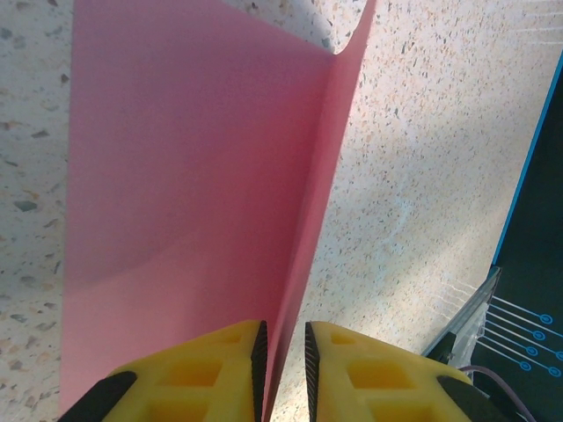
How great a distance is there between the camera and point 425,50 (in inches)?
7.49

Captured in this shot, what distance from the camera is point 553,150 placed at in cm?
52.1

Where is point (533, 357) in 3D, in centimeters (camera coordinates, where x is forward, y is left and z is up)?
(61.2, -45.5, -26.5)

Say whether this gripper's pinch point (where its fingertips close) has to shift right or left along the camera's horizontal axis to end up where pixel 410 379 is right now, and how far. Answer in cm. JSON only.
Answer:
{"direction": "right", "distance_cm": 2.2}

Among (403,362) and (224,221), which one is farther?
(224,221)

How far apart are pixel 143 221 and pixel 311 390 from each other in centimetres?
6.7

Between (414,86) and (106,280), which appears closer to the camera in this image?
(106,280)

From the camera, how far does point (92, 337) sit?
4.11 inches

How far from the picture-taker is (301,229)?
157mm

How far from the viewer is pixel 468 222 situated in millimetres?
370

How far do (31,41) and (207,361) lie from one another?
0.078 m

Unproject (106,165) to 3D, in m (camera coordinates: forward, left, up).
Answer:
(0.091, 0.047, 0.012)

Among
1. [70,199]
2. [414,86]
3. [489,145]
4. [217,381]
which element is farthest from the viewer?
[489,145]

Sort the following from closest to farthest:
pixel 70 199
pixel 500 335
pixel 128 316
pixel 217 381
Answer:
1. pixel 217 381
2. pixel 70 199
3. pixel 128 316
4. pixel 500 335

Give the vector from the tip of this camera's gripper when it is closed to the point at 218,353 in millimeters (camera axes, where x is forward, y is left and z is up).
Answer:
(-24, 14, 5)

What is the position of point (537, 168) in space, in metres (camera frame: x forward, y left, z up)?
(0.540, -0.408, 0.067)

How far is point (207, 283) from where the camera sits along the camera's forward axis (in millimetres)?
129

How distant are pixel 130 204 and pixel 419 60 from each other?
171 millimetres

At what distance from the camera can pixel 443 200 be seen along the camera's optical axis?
0.290 meters

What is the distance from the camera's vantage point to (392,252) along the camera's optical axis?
248 mm

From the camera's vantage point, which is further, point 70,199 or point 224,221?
point 224,221

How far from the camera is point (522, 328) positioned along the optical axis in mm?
613

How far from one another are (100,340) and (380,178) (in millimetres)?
160

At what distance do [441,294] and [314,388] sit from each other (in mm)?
361

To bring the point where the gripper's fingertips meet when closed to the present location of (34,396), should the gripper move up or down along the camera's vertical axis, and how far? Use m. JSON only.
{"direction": "down", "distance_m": 0.019}

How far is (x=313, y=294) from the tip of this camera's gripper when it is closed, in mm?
98
